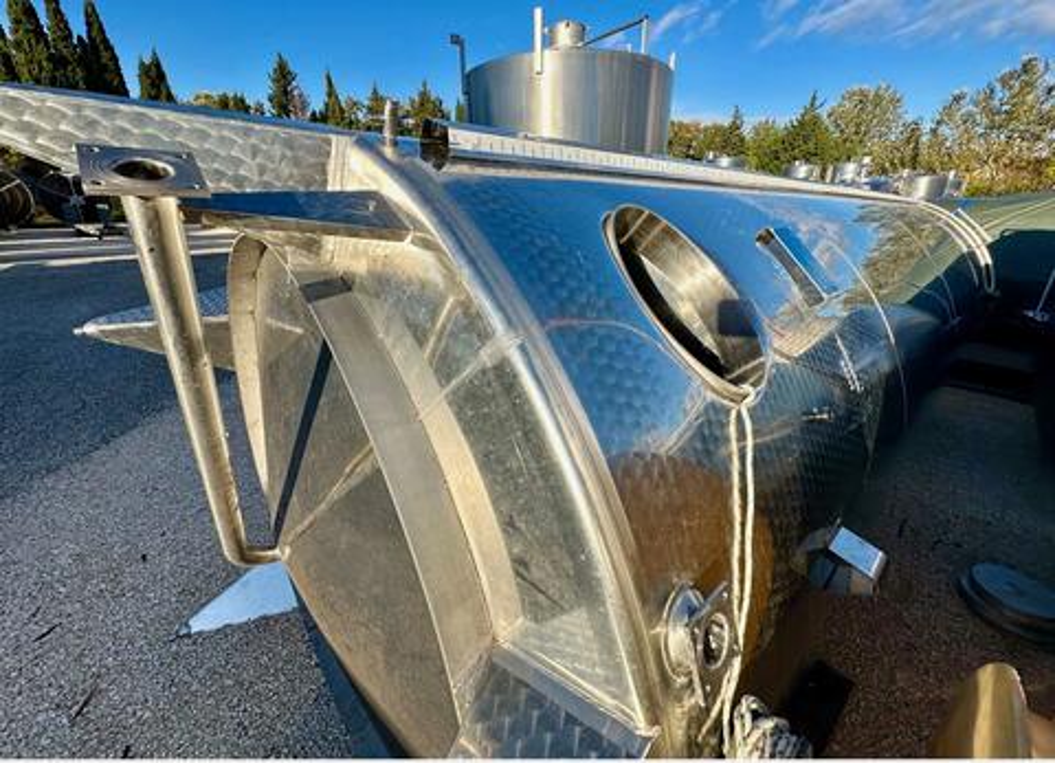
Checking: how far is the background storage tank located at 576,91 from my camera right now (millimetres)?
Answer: 4444 mm
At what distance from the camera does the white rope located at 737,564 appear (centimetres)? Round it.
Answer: 122 cm
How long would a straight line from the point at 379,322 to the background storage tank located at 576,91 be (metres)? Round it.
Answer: 3.79 m
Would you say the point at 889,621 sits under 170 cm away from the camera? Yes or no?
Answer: No
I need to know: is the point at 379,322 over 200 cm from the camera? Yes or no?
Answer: No
